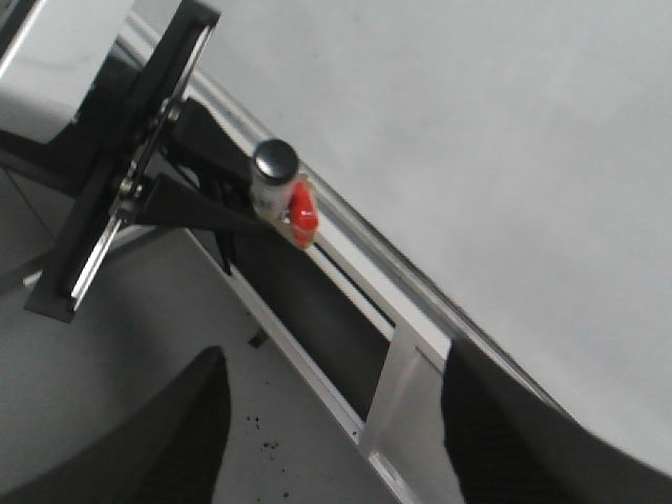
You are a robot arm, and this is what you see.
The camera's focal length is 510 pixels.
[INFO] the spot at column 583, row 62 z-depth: 162 millimetres
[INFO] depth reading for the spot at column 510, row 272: 238 millimetres
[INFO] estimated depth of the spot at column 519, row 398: 86 millimetres
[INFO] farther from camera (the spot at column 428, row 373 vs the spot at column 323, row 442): The spot at column 323, row 442
